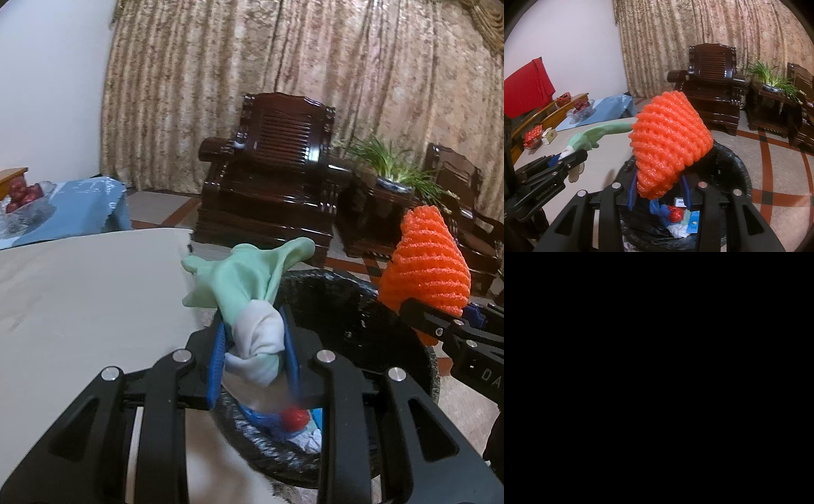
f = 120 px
[INFO] pixel <729, 170> vs the glove at <593, 134> nearer: The glove at <593, 134>.
[INFO] pixel <619, 54> camera distance: 7.0ft.
[INFO] pixel <709, 161> depth value: 1.1ft.
[INFO] pixel <684, 42> camera depth: 4.9ft.
[INFO] pixel <708, 123> depth: 4.4ft.
